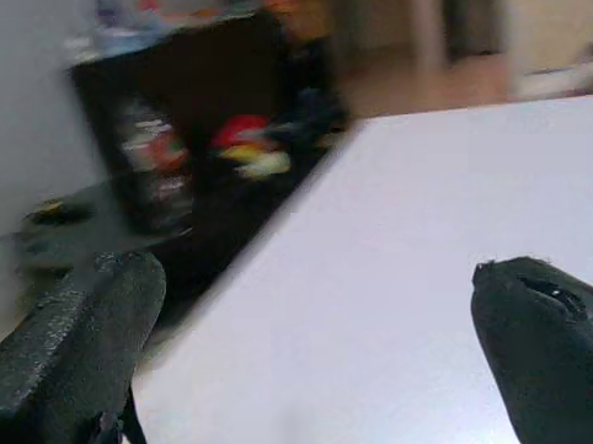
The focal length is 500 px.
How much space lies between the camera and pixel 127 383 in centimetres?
8.2

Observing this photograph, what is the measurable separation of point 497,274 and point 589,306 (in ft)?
0.063

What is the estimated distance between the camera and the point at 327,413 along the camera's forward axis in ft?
0.941

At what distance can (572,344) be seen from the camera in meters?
0.072

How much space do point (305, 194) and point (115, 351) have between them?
51.1 cm

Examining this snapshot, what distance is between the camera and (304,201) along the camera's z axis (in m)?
0.568

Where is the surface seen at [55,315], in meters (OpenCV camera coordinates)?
(-0.034, 0.013, 0.068)

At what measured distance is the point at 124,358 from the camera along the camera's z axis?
3.12 inches

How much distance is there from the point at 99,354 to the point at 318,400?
247 mm

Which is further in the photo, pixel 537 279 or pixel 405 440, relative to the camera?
pixel 405 440

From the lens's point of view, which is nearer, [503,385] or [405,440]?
[503,385]

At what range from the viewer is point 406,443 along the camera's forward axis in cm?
26.2

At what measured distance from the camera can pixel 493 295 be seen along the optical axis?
93 mm

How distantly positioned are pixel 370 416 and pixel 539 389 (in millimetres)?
218

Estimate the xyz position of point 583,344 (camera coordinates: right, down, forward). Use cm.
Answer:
(4.0, 1.7, 7.0)

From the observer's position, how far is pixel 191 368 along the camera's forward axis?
34.4 cm
